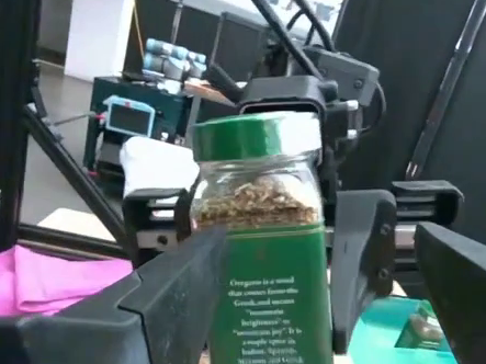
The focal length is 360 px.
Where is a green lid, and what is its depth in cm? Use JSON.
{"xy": [252, 136], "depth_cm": 11.0}
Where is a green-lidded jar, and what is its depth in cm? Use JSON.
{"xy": [258, 197], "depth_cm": 10.9}
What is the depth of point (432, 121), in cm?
111.5
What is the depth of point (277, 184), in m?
0.110
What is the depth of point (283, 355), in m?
0.109
